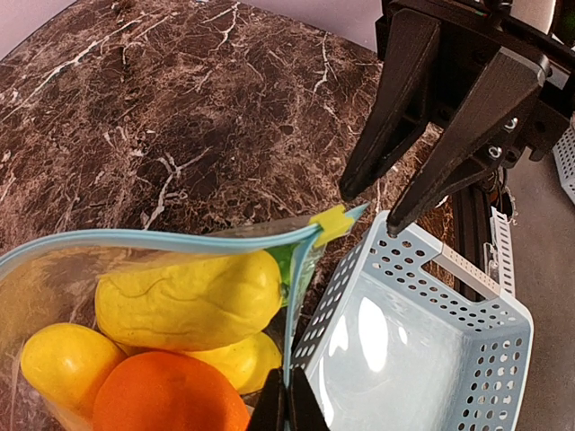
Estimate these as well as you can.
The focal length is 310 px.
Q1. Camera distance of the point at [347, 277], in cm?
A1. 20.9 cm

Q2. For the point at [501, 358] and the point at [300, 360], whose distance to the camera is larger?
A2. the point at [501, 358]

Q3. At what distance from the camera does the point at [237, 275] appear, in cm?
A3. 11.2 cm

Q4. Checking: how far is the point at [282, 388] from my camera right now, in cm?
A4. 8.0 cm

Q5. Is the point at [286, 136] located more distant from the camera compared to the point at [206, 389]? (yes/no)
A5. yes

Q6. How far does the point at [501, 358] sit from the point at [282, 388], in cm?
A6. 28.4 cm

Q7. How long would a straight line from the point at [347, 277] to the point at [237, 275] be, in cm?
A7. 11.7 cm

